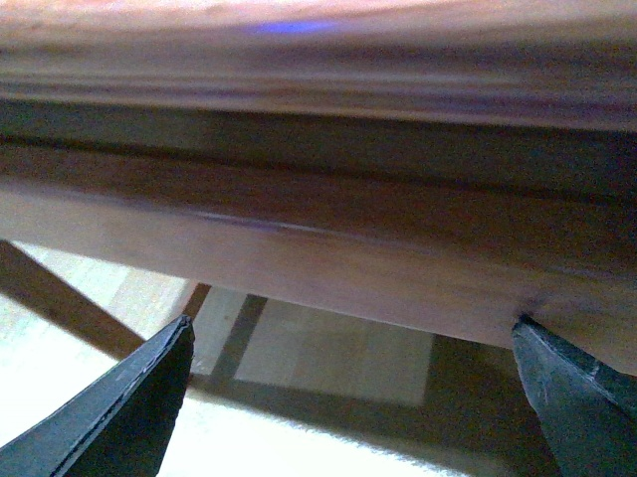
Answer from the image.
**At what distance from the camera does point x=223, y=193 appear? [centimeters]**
around 10.6 cm

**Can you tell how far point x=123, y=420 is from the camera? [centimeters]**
around 7.0 cm

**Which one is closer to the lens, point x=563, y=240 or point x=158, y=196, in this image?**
point x=563, y=240

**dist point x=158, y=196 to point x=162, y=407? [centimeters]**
around 5.6 cm

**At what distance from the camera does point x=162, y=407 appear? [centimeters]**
around 8.4 cm

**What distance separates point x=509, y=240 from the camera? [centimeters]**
around 8.6 cm

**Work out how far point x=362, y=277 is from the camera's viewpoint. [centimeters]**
around 10.4 cm

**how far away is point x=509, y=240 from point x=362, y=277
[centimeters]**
around 3.6 cm

